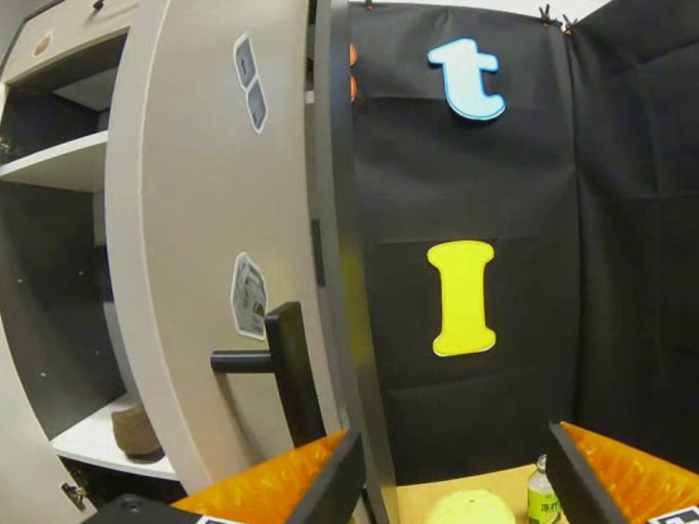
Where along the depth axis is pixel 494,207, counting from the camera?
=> 1011 mm
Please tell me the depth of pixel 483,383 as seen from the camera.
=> 1041 mm
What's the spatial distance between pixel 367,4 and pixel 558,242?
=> 978 mm
